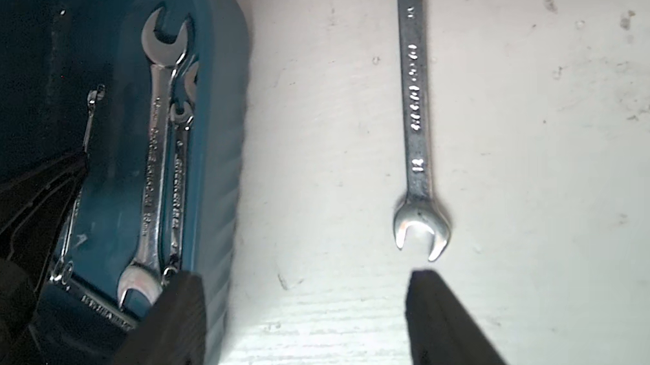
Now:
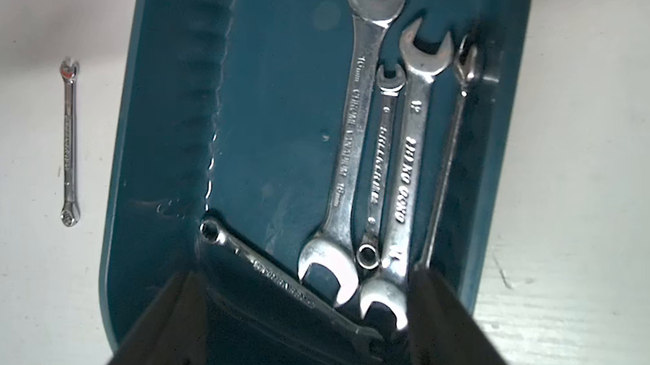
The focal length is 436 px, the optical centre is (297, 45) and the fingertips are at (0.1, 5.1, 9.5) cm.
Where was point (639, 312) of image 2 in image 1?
[378, 296]
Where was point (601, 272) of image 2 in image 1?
[349, 266]
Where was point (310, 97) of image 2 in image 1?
[122, 141]
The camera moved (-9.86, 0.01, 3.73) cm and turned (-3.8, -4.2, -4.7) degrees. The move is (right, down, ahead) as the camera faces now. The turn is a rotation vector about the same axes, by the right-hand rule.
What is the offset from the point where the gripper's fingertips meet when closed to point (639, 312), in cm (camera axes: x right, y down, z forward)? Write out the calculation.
Same point in image 1: (378, 296)
Lens distortion: small
Without the rotation = (378, 296) rotated by (3.8, 4.2, 4.7) degrees = (389, 269)
Shift in x = 389 - 639 = -250 px
Pixels from centre = 389 - 297 = 92 px
Depth = (focal length * move right - pixels from centre * move ahead) / shift = (436 * (-9.86) - 92 * 3.73) / (-250) = (-4298.96 - 343.16) / (-250) = -4642.12 / (-250) = 18.6 cm
Right of the camera ≈ 14.6 cm
Down from the camera ≈ 10.7 cm
Offset = (right, down, depth) - fingertips = (14.6, 10.7, 18.6) - (0.1, 5.1, 9.5) = (14.5, 5.6, 9.1) cm
Between the fingers? no
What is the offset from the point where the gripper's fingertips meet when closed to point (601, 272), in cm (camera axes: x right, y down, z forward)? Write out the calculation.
Same point in image 1: (349, 266)
Lens distortion: small
Without the rotation = (349, 266) rotated by (3.8, 4.2, 4.7) degrees = (363, 237)
Shift in x = 363 - 601 = -238 px
Pixels from centre = 363 - 297 = 66 px
Depth = (focal length * move right - pixels from centre * move ahead) / shift = (436 * (-9.86) - 66 * 3.73) / (-238) = (-4298.96 - 246.18) / (-238) = -4545.14 / (-238) = 19.1 cm
Right of the camera ≈ 13.3 cm
Down from the camera ≈ 9.3 cm
Offset = (right, down, depth) - fingertips = (13.3, 9.3, 19.1) - (0.1, 5.1, 9.5) = (13.2, 4.2, 9.6) cm
Between the fingers? no
